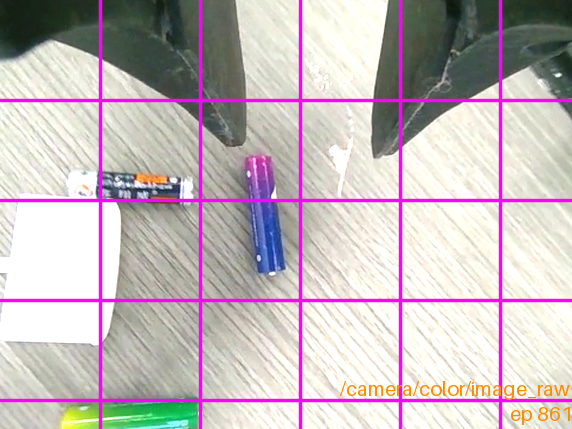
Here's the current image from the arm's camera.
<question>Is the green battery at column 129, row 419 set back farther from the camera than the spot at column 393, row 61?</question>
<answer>Yes</answer>
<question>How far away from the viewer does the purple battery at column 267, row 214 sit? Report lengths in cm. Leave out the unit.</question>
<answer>18.7</answer>
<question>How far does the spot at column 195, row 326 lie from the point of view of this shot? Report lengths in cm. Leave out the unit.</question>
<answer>18.5</answer>
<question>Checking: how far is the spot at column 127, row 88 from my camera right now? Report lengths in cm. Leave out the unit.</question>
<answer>19.2</answer>
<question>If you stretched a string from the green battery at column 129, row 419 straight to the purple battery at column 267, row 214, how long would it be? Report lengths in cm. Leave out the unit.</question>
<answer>8.2</answer>
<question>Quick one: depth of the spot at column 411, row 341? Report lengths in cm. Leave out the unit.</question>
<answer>20.0</answer>
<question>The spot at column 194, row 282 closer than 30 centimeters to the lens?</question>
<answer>Yes</answer>
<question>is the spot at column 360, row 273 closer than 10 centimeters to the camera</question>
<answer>No</answer>
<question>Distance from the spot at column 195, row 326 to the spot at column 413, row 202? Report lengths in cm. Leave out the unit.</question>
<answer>9.7</answer>
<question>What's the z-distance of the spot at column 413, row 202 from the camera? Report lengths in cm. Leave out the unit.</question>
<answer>20.7</answer>
